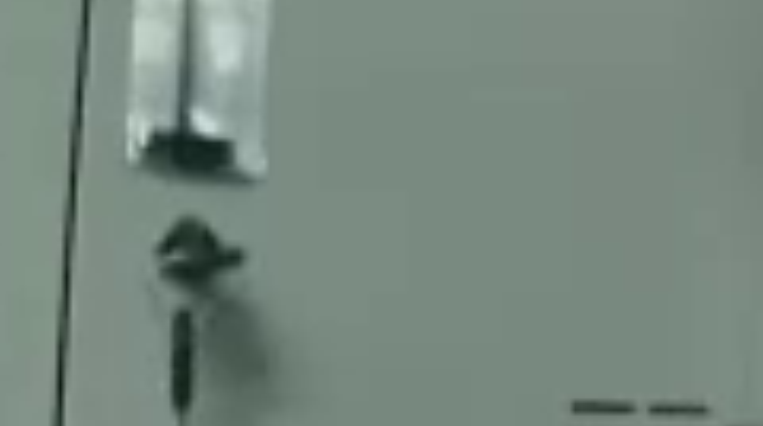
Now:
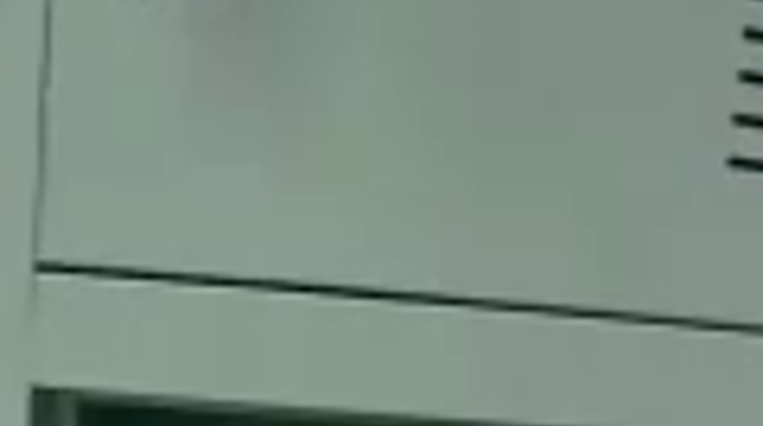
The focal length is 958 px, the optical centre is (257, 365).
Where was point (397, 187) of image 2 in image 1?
out of view
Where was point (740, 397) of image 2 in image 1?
out of view
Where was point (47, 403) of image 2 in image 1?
out of view
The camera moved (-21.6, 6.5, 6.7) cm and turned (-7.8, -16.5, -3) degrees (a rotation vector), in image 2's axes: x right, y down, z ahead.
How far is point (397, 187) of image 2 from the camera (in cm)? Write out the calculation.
In image 1: out of view, so can't triangulate
Depth ≈ 23.3 cm
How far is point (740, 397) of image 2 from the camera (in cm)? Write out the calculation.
In image 1: out of view, so can't triangulate
Depth ≈ 24.2 cm
